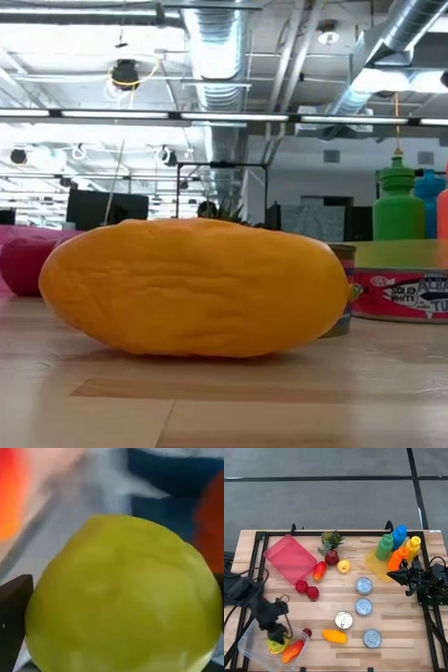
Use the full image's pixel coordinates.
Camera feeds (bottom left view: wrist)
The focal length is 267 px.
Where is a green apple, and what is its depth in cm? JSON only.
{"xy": [123, 597], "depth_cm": 7.8}
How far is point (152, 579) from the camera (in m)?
0.080
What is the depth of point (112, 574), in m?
0.082
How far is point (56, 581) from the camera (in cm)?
8.7
